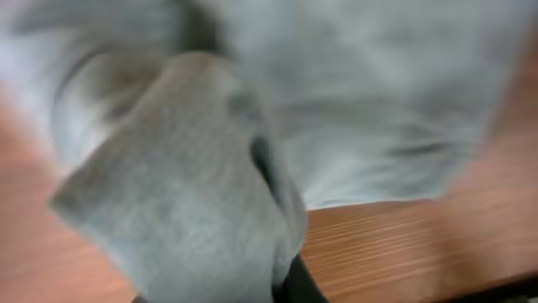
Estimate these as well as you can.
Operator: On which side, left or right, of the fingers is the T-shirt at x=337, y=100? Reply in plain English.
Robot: Relative to the gripper, the T-shirt at x=337, y=100 is on the right.
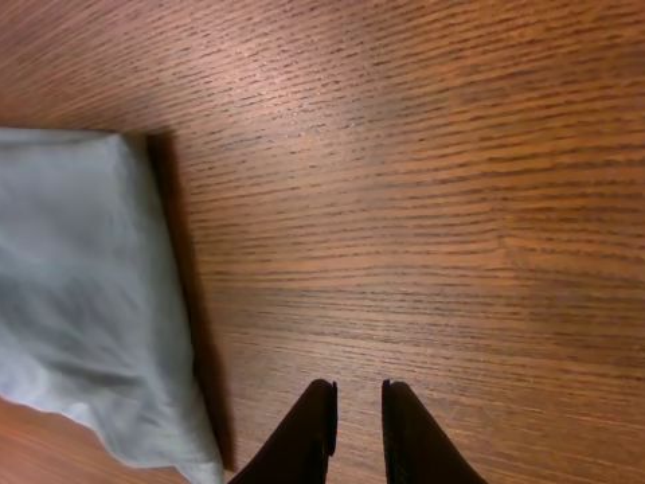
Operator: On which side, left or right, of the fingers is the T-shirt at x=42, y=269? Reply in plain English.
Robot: Relative to the gripper, the T-shirt at x=42, y=269 is on the left.
